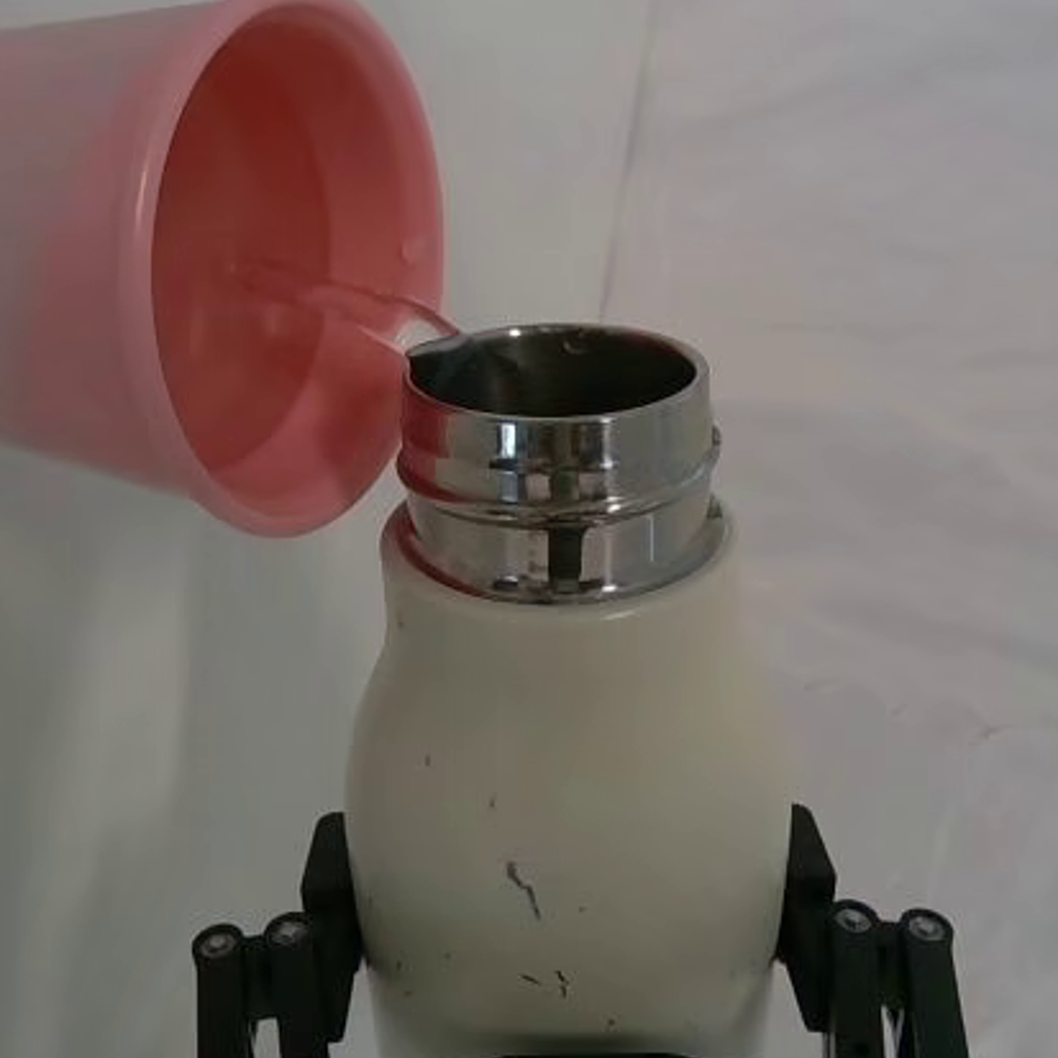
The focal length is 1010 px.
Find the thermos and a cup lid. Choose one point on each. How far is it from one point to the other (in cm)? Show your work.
Thermos: at (552, 754), depth ~ 12.9 cm
Cup lid: at (83, 244), depth ~ 10.5 cm
Difference in the image plane ~ 7.7 cm
Depth difference = 12.9 - 10.5 = 2.4 cm
Total distance = sqrt(difference in the image plane**2 + depth difference**2) = sqrt(7.7**2 + 2.4**2) = 8.1 cm
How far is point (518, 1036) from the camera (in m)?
0.141
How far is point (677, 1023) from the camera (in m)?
0.142
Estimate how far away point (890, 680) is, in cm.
47.1
